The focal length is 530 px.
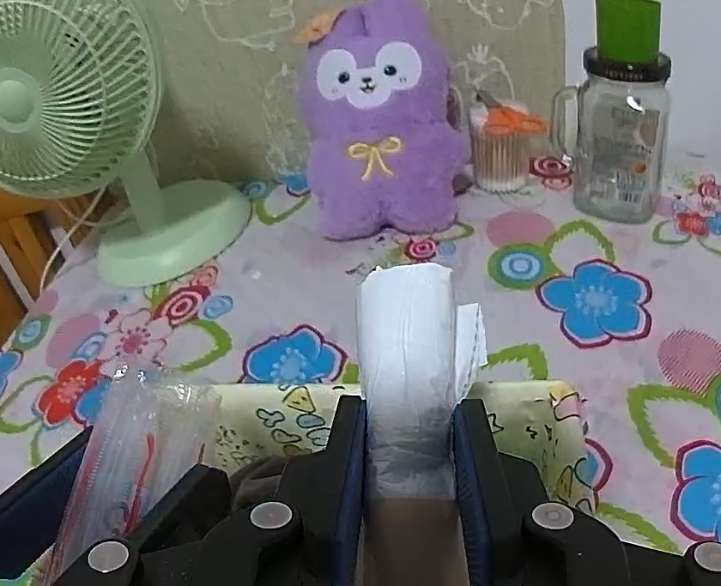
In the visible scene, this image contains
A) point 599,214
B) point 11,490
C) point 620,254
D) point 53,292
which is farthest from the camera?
point 53,292

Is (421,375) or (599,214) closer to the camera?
(421,375)

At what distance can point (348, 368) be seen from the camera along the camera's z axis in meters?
0.343

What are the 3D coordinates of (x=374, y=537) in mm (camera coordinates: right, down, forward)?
(2, 55, 110)

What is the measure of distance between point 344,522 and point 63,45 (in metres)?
0.359

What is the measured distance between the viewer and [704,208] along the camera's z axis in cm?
40.2

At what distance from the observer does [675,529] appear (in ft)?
0.687

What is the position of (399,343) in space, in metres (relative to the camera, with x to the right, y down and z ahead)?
(0.009, 0.012, 0.127)

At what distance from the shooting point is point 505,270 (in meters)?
0.388

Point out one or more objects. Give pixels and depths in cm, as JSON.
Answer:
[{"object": "white bag roll", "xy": [409, 356], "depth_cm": 12.5}, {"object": "purple plush", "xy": [384, 124], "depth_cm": 41.1}]

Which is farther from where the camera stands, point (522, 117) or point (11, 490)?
point (522, 117)

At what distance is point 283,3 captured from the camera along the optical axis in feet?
1.521

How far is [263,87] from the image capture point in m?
0.524

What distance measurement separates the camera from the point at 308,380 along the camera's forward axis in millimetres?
341

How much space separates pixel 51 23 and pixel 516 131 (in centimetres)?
36.5

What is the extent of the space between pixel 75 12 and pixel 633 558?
0.397 metres

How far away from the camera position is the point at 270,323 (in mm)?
392

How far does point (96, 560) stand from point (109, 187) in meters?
0.640
